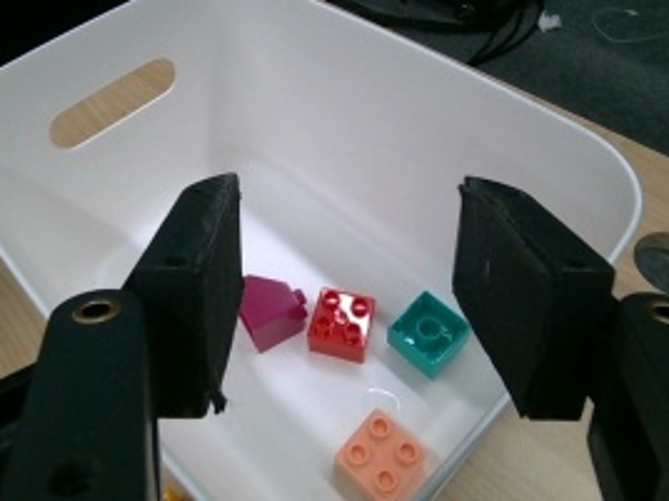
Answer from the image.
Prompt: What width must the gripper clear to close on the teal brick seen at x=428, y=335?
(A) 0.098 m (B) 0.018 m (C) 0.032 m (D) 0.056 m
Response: (C)

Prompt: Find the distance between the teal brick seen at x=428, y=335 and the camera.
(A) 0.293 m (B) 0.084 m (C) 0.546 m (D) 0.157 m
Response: (A)

